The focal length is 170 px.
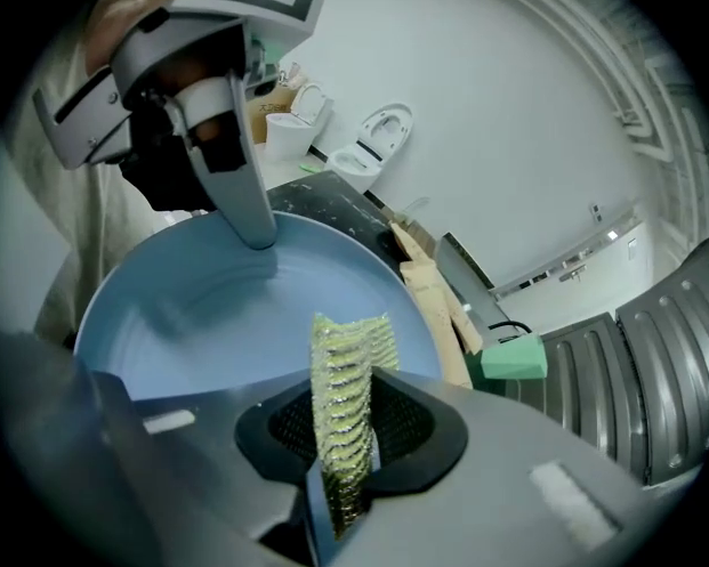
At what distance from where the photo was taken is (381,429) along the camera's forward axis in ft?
0.278

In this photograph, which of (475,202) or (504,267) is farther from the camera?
(504,267)

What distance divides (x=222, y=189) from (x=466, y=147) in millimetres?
1796

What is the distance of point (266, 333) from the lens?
11.9 cm

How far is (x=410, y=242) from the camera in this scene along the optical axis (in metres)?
0.219

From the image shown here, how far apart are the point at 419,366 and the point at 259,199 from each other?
170 mm

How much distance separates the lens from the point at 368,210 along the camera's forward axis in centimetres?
23.3

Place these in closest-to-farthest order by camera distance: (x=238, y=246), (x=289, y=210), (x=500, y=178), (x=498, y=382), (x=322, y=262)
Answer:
(x=238, y=246) → (x=322, y=262) → (x=289, y=210) → (x=498, y=382) → (x=500, y=178)

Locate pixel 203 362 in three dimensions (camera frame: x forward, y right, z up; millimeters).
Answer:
(91, -104, -54)

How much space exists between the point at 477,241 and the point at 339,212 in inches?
73.69

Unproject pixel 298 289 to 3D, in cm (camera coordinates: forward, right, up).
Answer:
(13.5, -4.5, -0.5)

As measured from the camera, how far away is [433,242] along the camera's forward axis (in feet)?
5.410

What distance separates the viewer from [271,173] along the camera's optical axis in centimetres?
127.7

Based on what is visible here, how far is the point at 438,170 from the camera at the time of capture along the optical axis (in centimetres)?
128.3

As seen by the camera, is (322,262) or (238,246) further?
(322,262)

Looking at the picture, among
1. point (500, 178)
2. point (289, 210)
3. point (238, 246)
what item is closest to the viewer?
point (238, 246)

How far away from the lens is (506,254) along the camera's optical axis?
143.7 centimetres

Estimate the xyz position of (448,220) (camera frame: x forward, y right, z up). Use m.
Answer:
(1.537, 0.933, 0.626)

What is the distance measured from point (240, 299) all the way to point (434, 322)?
182 millimetres

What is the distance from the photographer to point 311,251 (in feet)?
0.451

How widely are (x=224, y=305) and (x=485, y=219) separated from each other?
195.5 cm

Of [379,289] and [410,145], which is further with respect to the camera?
[410,145]

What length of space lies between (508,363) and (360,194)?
0.328 metres
